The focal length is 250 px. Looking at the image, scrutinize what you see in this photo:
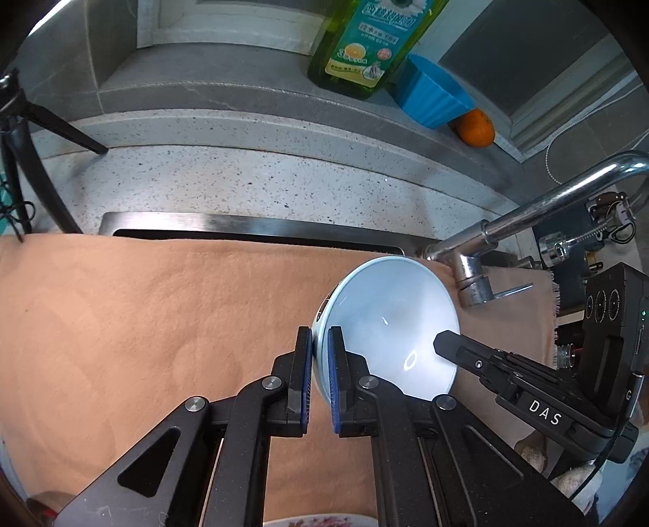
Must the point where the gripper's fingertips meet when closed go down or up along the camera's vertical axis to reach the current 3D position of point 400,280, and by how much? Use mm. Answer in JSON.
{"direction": "up", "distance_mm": 27}

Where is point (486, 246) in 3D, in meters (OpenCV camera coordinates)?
(0.180, -0.025, 0.226)

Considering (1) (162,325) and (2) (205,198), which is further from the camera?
(2) (205,198)

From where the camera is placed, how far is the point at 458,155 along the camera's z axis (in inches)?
11.75

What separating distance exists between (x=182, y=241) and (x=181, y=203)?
0.228 feet

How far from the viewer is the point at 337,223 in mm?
280

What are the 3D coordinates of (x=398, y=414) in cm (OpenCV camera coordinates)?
(2.3, 4.3, 6.1)

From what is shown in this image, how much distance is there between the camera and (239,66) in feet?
0.650

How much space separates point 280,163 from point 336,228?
0.346 feet

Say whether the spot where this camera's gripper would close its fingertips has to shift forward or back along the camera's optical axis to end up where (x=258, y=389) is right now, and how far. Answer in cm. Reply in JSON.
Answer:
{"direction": "back", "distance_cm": 5.6}

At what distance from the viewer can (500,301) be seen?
0.972 feet

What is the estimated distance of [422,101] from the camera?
240 mm

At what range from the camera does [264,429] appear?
61mm

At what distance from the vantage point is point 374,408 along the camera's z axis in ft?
0.225

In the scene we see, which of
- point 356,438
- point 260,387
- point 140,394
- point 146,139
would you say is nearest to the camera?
point 260,387

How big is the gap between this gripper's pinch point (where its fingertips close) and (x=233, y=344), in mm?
81

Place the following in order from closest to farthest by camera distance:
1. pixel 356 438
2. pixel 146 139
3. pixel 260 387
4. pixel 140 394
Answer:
1. pixel 260 387
2. pixel 140 394
3. pixel 356 438
4. pixel 146 139

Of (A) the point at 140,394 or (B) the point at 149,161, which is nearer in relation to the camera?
(A) the point at 140,394

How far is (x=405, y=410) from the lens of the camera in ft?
0.205

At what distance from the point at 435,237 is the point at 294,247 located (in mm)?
226

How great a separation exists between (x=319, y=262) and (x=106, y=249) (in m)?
0.190

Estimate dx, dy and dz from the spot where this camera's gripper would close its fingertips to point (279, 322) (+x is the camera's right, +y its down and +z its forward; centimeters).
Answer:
(-3.2, 0.7, 6.0)

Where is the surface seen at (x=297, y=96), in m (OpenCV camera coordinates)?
(-0.024, -0.180, 0.214)

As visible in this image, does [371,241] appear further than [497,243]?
Yes

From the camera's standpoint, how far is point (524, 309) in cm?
32.0

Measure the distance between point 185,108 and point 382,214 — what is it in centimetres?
27.2

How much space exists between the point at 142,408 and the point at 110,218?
0.188 meters
